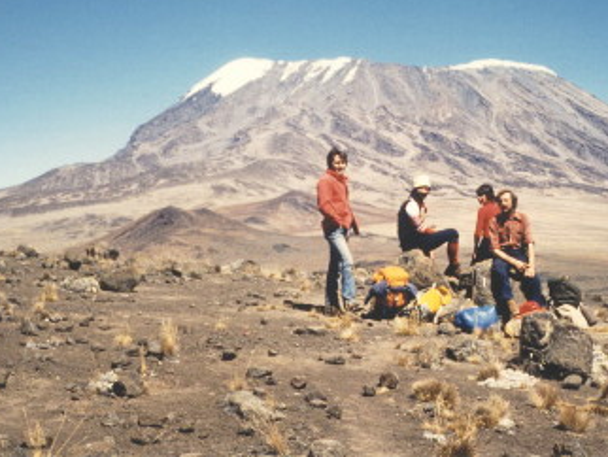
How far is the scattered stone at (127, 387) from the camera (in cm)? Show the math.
Edge pixels: (112, 387), (146, 387)
Real size ~ 27.9 cm
Size in the image = 146 - 112 = 34 px
Focal length ~ 590 px
Depth = focal length * real size / size in the image = 590 * 27.9 / 34 = 484.1 cm
